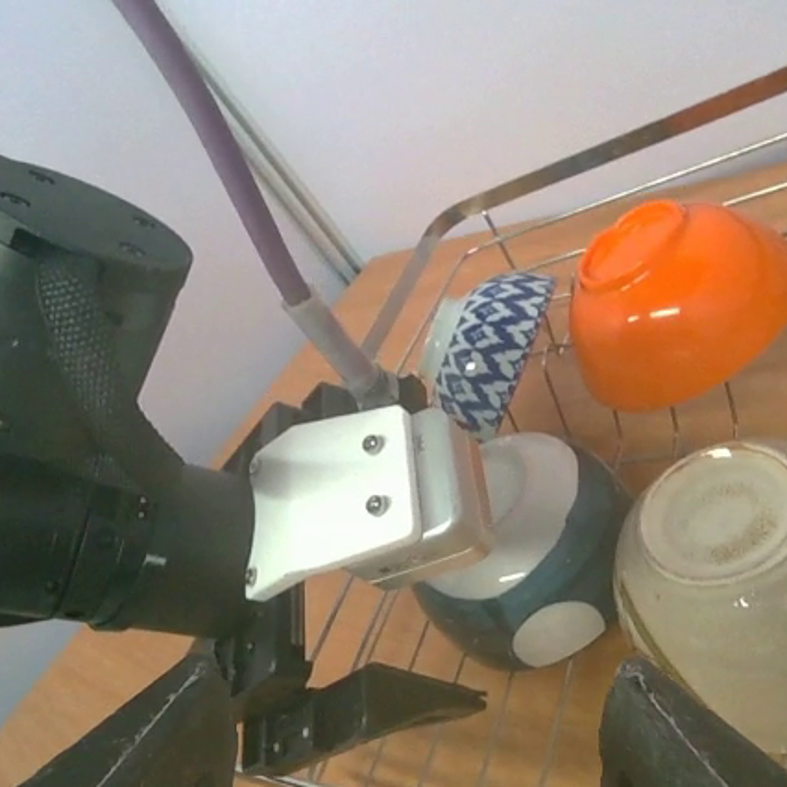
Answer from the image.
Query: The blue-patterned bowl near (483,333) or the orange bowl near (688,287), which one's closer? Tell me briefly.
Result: The orange bowl is closest.
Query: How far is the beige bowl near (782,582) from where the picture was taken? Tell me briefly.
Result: It's about 21.8 cm away.
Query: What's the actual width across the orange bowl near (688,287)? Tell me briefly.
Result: roughly 10.3 cm
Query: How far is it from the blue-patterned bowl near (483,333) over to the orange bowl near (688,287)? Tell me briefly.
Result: ~11.1 cm
